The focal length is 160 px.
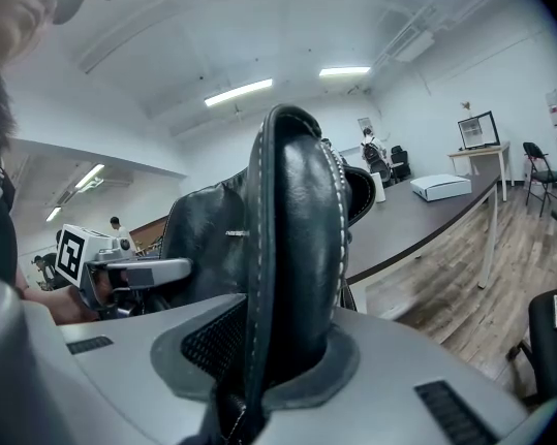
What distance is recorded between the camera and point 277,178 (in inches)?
3.37

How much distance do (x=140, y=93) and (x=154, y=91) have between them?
26.5cm

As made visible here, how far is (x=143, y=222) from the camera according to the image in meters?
3.54

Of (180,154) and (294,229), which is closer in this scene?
(294,229)

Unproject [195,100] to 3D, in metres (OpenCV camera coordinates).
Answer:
(-1.642, -2.511, 2.404)

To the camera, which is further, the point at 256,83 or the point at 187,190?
the point at 187,190

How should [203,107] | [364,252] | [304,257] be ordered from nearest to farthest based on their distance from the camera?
[304,257]
[364,252]
[203,107]

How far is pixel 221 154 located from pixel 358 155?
3.76 meters

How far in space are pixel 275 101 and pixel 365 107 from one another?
2760 mm

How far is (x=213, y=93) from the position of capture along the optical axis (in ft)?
7.99

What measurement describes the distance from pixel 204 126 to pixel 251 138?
1.25 m

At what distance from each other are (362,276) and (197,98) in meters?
3.79

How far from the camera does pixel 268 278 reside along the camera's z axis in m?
0.08

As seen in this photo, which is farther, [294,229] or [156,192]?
[156,192]

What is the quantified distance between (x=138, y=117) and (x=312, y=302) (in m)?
3.55

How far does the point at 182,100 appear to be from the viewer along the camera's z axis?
223.4cm

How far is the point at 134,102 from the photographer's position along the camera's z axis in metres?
1.63

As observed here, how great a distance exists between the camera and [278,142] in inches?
3.46

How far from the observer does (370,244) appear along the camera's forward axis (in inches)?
19.67

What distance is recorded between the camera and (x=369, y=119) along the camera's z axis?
151.13 inches

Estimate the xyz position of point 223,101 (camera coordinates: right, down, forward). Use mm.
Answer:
(-1168, -2708, 2792)

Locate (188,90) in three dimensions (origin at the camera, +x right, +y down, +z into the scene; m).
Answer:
(-1.634, -2.500, 2.074)

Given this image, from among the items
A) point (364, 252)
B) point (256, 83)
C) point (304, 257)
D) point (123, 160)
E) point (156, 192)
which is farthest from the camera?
point (156, 192)
